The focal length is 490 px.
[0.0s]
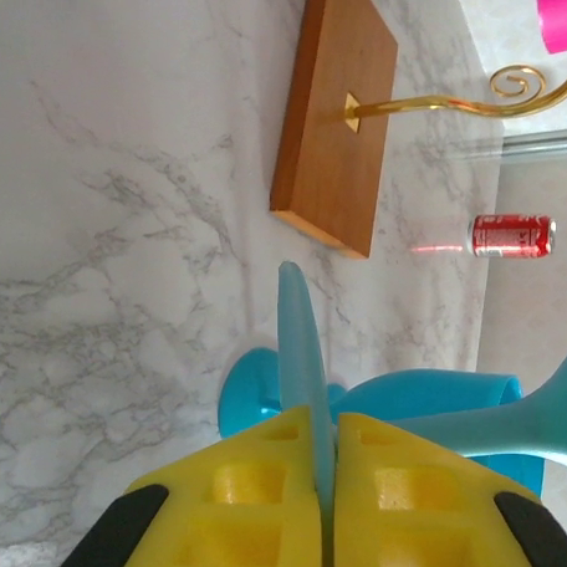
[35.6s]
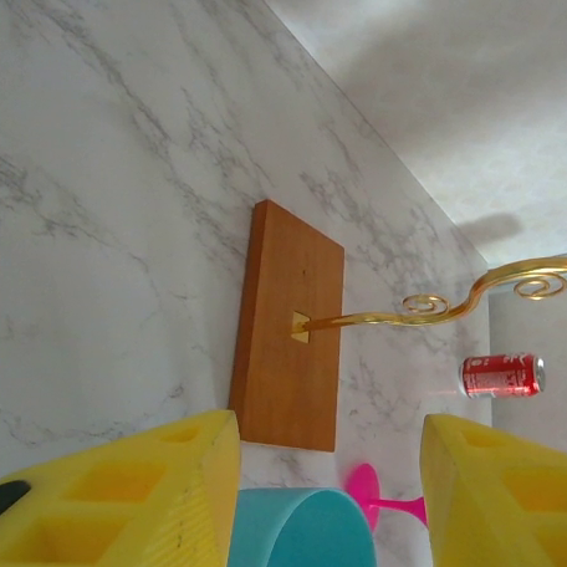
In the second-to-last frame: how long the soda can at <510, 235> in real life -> Best guess, 11.4 cm.
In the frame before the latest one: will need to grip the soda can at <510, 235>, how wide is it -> 6.4 cm
